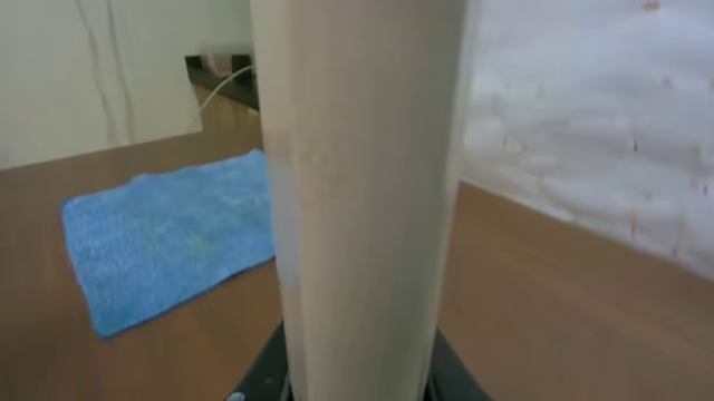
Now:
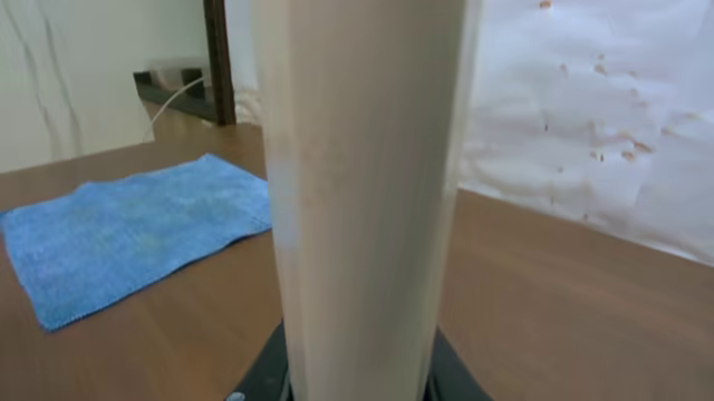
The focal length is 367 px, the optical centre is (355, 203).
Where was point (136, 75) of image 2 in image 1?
[188, 58]
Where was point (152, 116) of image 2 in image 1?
[201, 102]
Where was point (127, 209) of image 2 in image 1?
[178, 207]
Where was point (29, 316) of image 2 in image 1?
[85, 318]
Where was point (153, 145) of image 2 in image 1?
[202, 135]
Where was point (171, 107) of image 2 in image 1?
[220, 93]
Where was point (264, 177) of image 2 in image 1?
hidden
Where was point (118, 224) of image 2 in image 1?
[169, 222]
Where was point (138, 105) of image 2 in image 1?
[188, 89]
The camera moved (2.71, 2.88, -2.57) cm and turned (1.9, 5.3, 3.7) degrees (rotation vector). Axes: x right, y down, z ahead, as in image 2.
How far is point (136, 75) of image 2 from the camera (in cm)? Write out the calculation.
Match in image 1: (188, 58)
Lens distortion: small
Without the rotation = (188, 58) rotated by (-1.9, -5.3, -3.7) degrees = (138, 78)
Disparity in y = 78 - 75 = 3 px, too small to triangulate
Depth by eye ≈ 135.0 cm
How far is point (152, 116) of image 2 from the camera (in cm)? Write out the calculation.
Match in image 1: (201, 102)
Lens distortion: small
Without the rotation = (201, 102) rotated by (-1.9, -5.3, -3.7) degrees = (155, 122)
Disparity in y = 122 - 116 = 6 px, too small to triangulate
Depth by eye ≈ 139.0 cm
